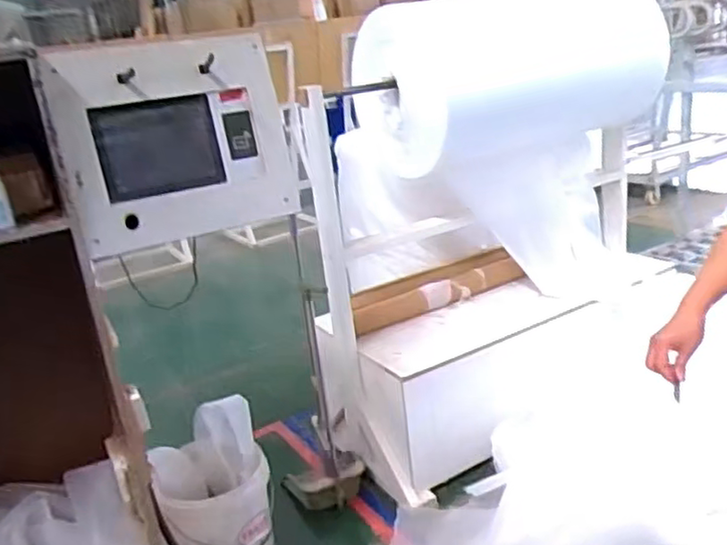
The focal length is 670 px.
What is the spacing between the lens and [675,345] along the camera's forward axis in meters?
1.116

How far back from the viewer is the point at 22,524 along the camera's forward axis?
1.572 meters

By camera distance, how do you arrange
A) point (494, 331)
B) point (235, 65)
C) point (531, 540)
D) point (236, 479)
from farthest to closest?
1. point (494, 331)
2. point (236, 479)
3. point (531, 540)
4. point (235, 65)

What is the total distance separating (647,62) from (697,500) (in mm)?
1578

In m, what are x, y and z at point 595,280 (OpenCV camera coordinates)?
(0.893, 0.029, 2.572)

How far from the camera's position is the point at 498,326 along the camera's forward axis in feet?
7.782

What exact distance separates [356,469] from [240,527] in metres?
0.526

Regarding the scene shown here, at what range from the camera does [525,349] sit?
2.238 meters

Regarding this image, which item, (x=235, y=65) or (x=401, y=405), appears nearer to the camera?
(x=235, y=65)

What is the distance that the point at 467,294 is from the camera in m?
2.616

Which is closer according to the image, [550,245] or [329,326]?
[329,326]

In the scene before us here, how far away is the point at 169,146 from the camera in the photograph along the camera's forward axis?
1371 mm

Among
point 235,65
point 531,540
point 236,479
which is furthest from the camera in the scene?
point 236,479

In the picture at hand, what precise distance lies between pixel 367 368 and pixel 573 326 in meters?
0.720

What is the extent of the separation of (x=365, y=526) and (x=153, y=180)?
134.1 cm

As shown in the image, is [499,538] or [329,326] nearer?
[499,538]

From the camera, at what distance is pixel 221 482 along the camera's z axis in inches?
82.06

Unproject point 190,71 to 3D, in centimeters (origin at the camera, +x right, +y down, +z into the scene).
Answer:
(-35.5, -41.3, 137.7)

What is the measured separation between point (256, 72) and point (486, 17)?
1101 millimetres

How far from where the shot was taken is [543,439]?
211.0 centimetres

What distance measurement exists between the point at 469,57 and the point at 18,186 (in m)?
1.456

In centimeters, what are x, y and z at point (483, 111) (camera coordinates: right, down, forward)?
(40.4, -54.4, 225.7)

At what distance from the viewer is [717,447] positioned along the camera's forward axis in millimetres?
2029
